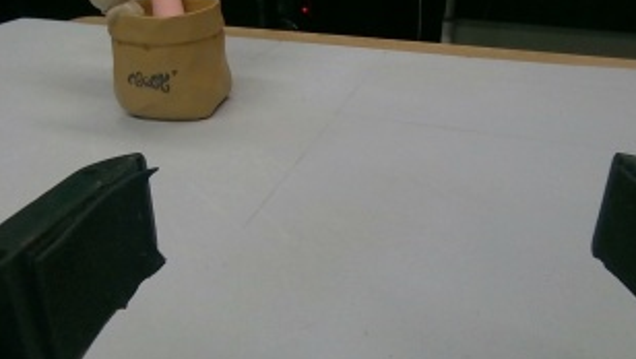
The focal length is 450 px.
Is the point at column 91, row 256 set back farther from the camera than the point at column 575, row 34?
No

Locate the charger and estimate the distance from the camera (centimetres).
Not in frame

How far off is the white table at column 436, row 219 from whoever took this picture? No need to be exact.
23 centimeters

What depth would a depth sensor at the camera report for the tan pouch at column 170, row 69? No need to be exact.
30 centimeters

